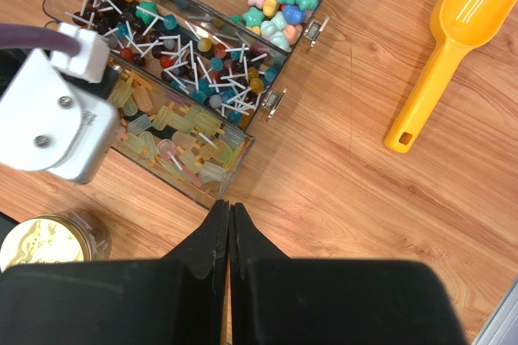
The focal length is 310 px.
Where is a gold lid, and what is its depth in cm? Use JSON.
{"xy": [44, 240], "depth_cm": 29.1}
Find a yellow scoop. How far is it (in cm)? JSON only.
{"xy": [466, 20], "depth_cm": 29.7}
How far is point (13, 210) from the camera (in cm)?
36.3
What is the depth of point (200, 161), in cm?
34.1
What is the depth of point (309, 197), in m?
0.346
